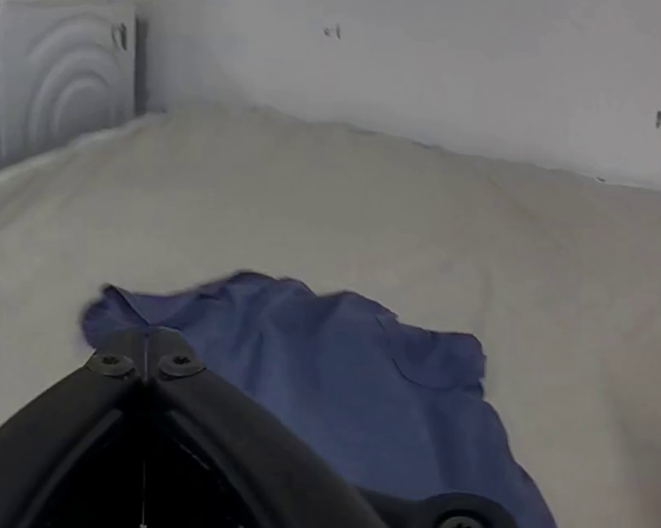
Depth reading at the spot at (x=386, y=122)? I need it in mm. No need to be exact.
1289 mm or so.

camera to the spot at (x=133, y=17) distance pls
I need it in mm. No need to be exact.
1099 mm.

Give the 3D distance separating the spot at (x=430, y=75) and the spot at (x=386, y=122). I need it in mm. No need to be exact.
Around 178 mm.

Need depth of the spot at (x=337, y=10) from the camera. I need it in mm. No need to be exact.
I'd estimate 1122 mm.

